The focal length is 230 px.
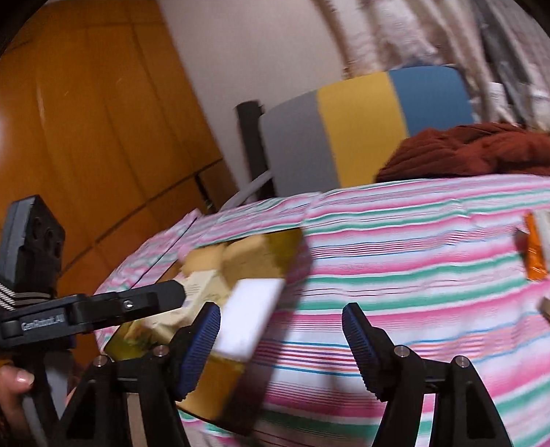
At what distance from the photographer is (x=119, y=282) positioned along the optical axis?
0.56 m

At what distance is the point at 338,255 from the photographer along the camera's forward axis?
0.32m

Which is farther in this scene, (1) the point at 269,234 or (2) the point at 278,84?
(2) the point at 278,84

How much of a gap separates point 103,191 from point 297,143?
1002 mm

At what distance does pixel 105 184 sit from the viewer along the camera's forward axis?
856 millimetres

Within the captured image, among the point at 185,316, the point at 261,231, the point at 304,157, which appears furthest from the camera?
the point at 304,157

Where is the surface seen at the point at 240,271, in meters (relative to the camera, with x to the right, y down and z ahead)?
(-0.045, 0.062, 0.287)

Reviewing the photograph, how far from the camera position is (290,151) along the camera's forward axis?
114.4 cm

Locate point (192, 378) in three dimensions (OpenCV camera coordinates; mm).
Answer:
(-33, 59, 67)

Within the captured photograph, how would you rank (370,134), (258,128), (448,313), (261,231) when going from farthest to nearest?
(258,128)
(370,134)
(261,231)
(448,313)

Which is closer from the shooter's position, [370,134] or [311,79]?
[370,134]

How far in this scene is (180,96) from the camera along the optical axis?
1.31 m

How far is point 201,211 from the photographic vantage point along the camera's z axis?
1.40 meters

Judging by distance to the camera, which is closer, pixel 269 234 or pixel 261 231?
pixel 269 234

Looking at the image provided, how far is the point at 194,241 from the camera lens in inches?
25.50

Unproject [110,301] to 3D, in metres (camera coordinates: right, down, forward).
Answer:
(-0.079, 0.035, 0.081)

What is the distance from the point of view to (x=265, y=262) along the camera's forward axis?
280 mm

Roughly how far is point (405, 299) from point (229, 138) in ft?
5.30

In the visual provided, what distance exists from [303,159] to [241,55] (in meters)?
0.88

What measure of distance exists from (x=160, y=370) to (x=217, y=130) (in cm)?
173.2

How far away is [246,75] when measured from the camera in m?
1.25

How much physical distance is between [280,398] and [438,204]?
0.40m

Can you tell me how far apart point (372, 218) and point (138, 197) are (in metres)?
1.10
